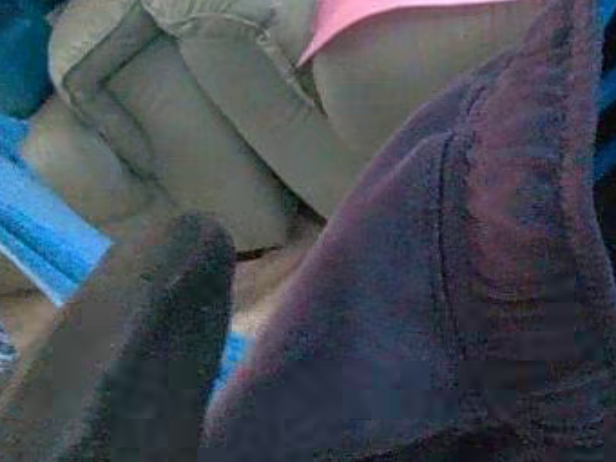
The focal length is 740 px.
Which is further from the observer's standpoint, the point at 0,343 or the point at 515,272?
the point at 0,343

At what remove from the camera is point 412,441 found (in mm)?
134

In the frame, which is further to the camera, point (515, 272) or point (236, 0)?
point (236, 0)

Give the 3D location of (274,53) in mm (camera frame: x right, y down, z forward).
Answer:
(-41, -225, 930)

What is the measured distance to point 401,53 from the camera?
0.853m

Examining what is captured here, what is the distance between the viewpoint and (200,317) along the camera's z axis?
0.091m

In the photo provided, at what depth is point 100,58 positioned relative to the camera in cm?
102.6

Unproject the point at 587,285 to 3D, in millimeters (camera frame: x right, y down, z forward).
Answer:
(40, 8, 102)

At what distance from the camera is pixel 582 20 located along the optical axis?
0.102 m

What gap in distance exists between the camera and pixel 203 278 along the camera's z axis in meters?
0.090

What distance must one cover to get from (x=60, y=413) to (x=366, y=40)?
83.6 centimetres

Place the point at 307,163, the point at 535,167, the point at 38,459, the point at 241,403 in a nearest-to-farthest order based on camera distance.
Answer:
the point at 38,459, the point at 535,167, the point at 241,403, the point at 307,163

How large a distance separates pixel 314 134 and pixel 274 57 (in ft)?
0.457

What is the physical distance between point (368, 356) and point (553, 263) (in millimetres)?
43

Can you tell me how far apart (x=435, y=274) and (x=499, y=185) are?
2.1 cm

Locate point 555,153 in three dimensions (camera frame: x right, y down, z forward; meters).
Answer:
(0.036, -0.011, 0.103)

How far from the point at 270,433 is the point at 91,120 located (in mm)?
1027

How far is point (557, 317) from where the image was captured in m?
0.108

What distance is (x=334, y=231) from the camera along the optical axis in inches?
5.81

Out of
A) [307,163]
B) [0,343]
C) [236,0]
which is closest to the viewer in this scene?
[0,343]

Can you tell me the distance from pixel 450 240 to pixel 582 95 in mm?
34

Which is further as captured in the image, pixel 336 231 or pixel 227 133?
pixel 227 133

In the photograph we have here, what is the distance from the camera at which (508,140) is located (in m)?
0.112
